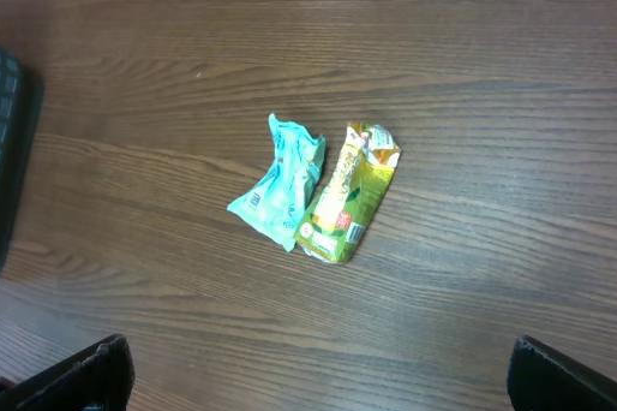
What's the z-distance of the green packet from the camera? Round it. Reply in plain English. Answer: I'd estimate 14 inches.
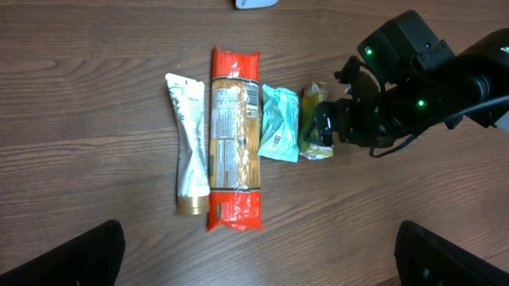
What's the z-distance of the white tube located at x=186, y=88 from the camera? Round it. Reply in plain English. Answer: I'd estimate 16 inches.
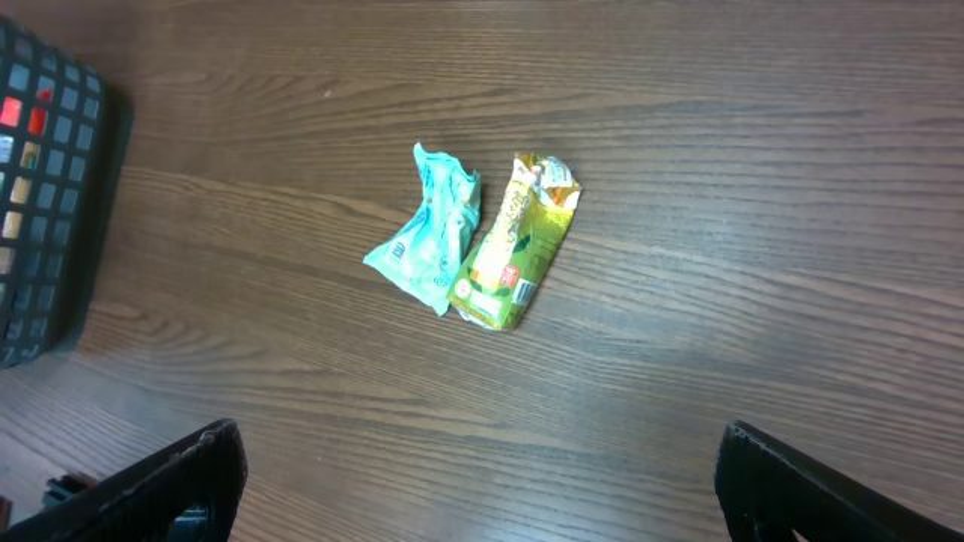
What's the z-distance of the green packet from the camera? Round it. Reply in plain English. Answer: I'd estimate 14 inches.
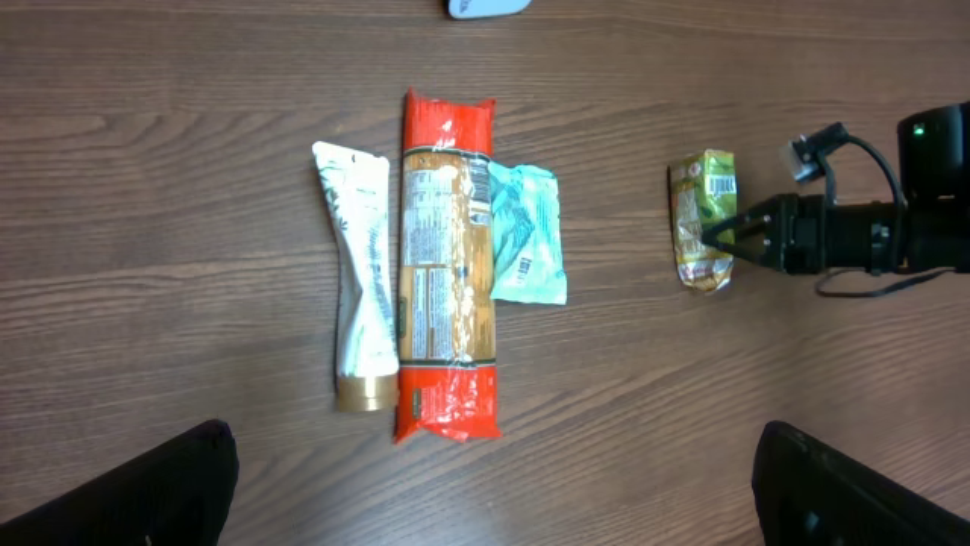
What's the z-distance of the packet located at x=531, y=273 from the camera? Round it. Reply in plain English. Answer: I'd estimate 17 inches.
